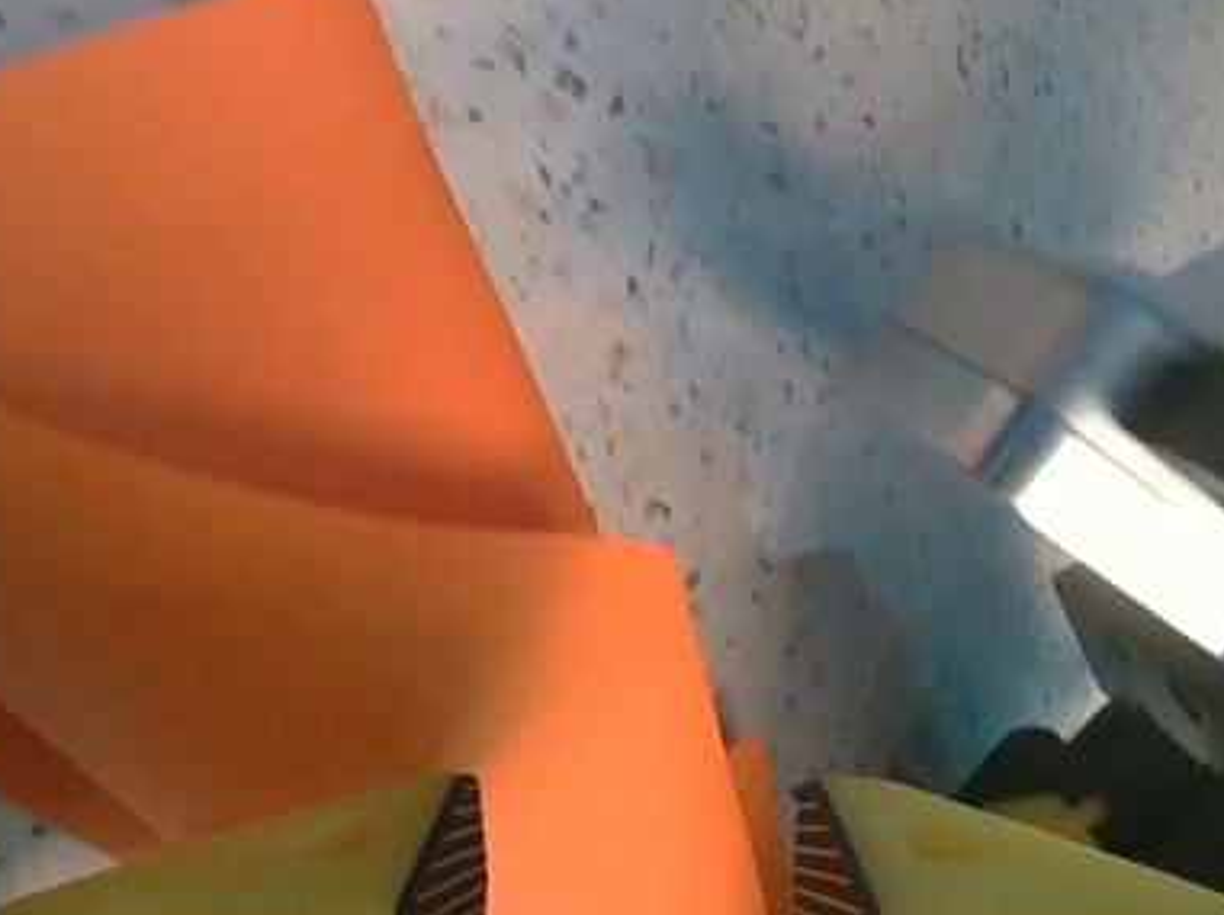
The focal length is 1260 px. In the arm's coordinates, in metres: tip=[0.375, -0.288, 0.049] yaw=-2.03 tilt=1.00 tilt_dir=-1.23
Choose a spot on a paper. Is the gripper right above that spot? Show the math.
Paper: pixel (175, 476)
Where the gripper would land: (369, 788)
Error right in the picture ≈ -0.021 m
Error up in the picture ≈ 0.027 m
Picture right, in the arm's axes = (cos(yaw), sin(yaw)) = (cos(-2.03), sin(-2.03)) = (-0.443, -0.896)
Picture up, in the arm's axes = (-sin(yaw), cos(yaw)) = (0.896, -0.443)
Move = error right × picture right + error up × picture up = -0.021 × (-0.443, -0.896) + 0.027 × (0.896, -0.443) = (0.033, 0.007) m
Goal = tip + move = (0.375, -0.288) + (0.033, 0.007) = (0.408, -0.281) m
Distance to move = √(0.033² + 0.007²) = 0.034 m
Lined up (within 0.02 m)? 0.034 ≥ 0.02, so no
